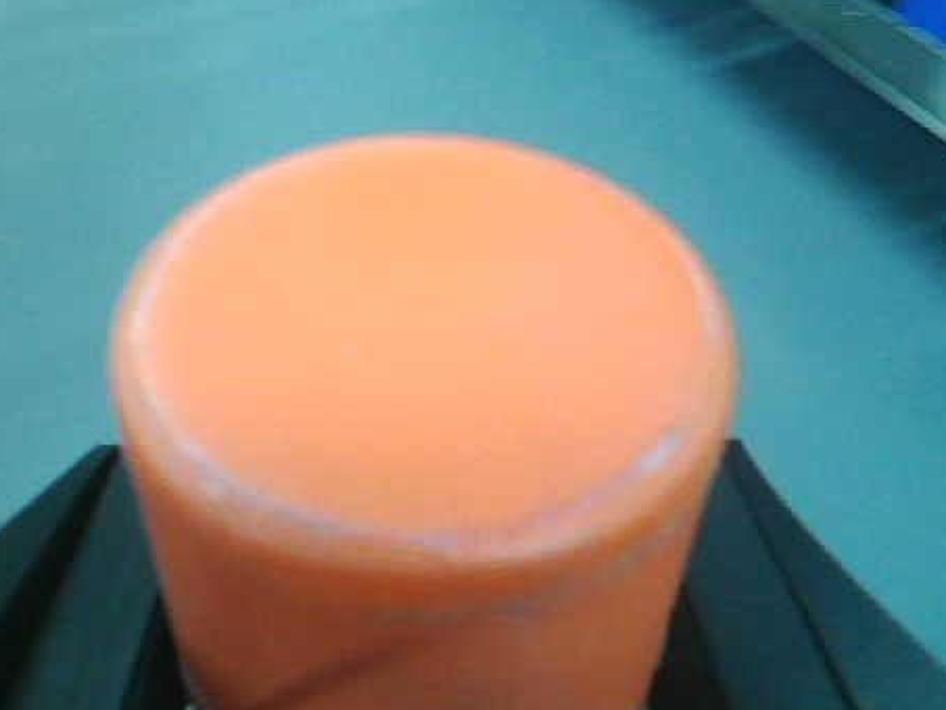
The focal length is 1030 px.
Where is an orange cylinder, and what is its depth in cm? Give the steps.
Pixel: (418, 387)
Edge pixels: (124, 447), (723, 447)
Size in the image = 723 - 124 = 599 px
True size: about 4.3 cm
Depth = focal length * true size / size in the image = 1030 * 4.3 / 599 = 7.4 cm
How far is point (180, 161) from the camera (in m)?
1.778
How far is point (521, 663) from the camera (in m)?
0.073
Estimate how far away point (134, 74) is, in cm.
195.7
